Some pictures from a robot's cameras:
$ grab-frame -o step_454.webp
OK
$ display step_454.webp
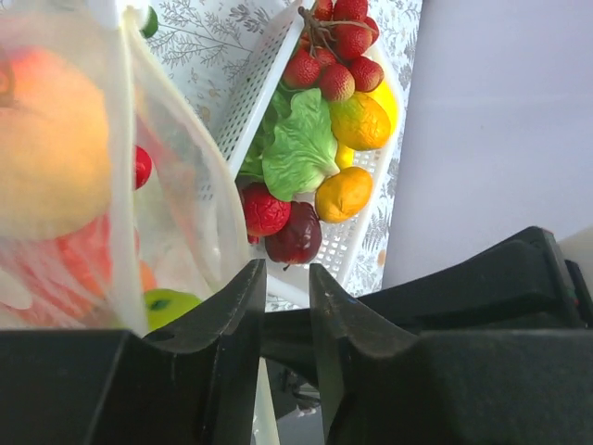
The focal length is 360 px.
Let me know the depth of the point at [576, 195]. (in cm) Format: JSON {"answer_cm": 66.4}
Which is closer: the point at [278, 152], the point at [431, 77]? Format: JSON {"answer": "point at [278, 152]"}
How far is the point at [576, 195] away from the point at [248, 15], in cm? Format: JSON {"answer_cm": 65.4}
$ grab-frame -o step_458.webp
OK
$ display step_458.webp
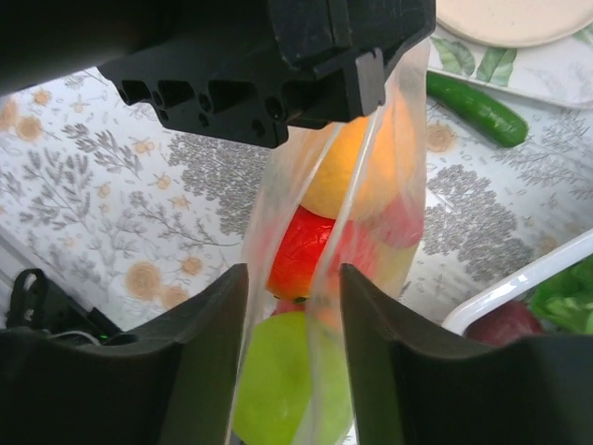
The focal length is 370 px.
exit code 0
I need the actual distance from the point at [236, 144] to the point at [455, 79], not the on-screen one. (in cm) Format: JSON {"answer_cm": 22.0}
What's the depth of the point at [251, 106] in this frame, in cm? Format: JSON {"answer_cm": 7.2}
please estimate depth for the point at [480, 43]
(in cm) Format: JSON {"answer_cm": 34.7}
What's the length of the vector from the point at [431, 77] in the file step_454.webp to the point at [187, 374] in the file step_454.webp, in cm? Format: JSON {"answer_cm": 92.0}
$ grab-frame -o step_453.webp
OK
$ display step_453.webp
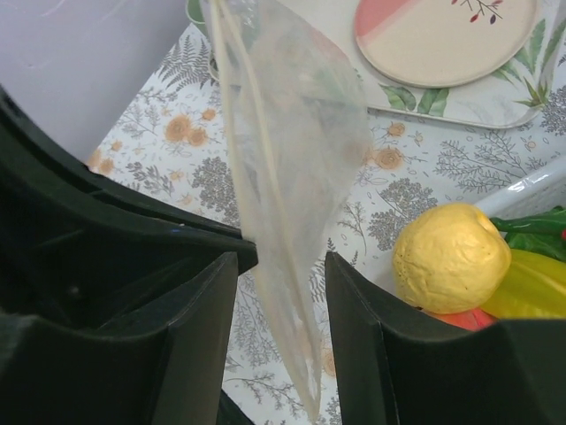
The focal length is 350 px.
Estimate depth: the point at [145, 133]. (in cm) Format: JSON {"answer_cm": 55.8}
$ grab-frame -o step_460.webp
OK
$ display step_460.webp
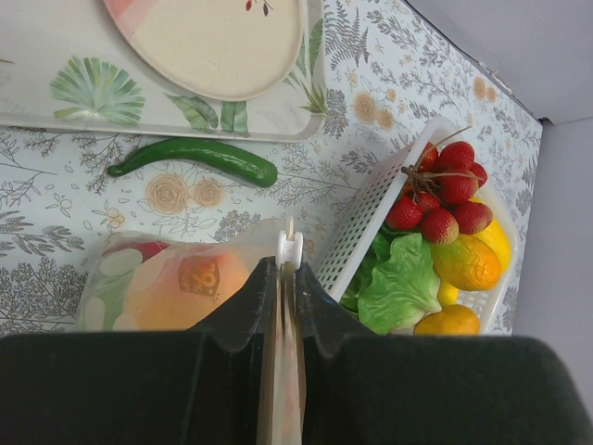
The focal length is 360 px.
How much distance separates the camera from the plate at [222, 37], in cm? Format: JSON {"answer_cm": 35.8}
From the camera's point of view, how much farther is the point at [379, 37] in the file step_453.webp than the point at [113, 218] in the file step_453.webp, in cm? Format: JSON {"answer_cm": 33.3}
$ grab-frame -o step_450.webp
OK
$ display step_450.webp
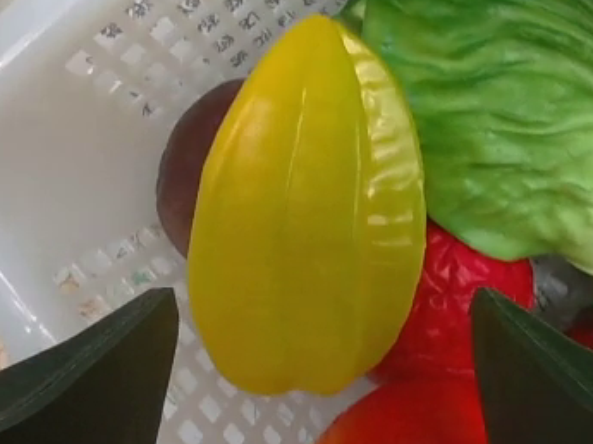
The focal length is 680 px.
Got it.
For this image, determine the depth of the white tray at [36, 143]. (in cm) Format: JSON {"answer_cm": 17.4}
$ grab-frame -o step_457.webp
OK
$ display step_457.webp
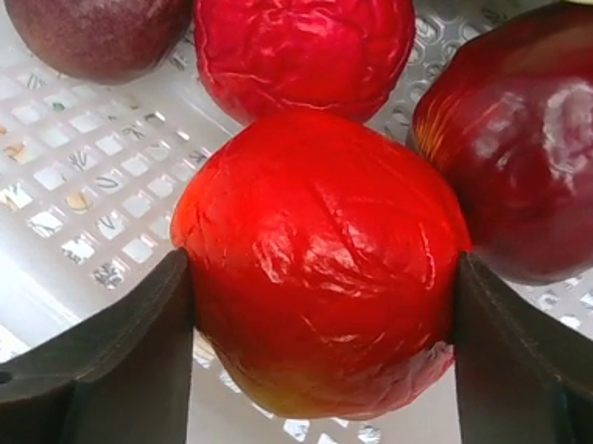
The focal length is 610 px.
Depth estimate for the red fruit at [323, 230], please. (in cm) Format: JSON {"answer_cm": 11.7}
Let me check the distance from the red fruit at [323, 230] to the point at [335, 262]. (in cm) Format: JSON {"answer_cm": 0.7}
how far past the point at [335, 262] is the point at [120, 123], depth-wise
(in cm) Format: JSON {"answer_cm": 8.7}
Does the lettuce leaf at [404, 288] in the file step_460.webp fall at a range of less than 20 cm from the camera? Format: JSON {"answer": false}
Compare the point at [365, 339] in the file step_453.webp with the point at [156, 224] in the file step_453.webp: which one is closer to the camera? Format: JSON {"answer": "point at [365, 339] in the file step_453.webp"}
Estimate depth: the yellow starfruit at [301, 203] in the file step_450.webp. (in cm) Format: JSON {"answer_cm": 15.5}
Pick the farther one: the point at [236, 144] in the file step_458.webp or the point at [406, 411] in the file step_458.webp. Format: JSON {"answer": "point at [236, 144] in the file step_458.webp"}
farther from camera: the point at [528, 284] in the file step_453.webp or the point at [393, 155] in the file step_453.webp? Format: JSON {"answer": "point at [393, 155] in the file step_453.webp"}
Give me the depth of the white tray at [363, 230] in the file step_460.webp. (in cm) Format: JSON {"answer_cm": 36.9}
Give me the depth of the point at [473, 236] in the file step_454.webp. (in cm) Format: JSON {"answer_cm": 76.9}
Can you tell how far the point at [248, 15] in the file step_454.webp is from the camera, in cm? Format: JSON {"answer_cm": 43.1}
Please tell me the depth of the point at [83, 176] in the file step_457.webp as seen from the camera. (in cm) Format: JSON {"answer_cm": 17.7}
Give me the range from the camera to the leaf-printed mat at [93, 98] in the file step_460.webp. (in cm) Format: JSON {"answer_cm": 30.5}
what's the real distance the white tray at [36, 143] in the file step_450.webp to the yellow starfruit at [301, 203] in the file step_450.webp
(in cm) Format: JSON {"answer_cm": 7.1}
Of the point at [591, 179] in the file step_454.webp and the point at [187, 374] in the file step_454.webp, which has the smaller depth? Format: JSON {"answer": "point at [187, 374] in the file step_454.webp"}
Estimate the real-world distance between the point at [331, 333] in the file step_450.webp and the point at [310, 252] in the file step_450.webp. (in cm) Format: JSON {"answer_cm": 2.2}
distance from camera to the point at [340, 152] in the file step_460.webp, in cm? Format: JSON {"answer_cm": 46.5}
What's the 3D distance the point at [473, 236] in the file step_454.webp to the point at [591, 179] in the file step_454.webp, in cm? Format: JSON {"answer_cm": 22.4}
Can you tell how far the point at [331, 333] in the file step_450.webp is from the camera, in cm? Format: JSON {"answer_cm": 16.5}
